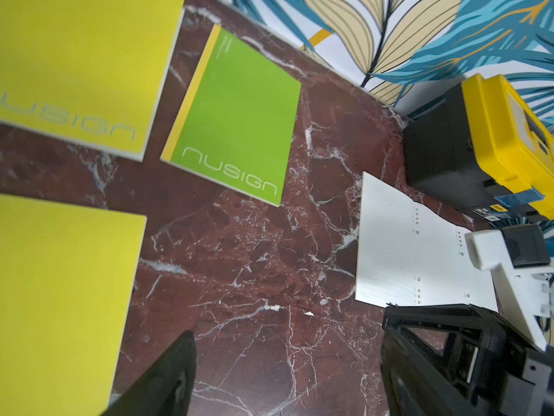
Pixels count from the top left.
Say whether the closed yellow notebook @ [38, 288] is left of the gripper.
Answer:
Yes
Please report the distance between the lens and the closed yellow notebook @ [38, 288]. I need it in meters.
Answer:
0.182
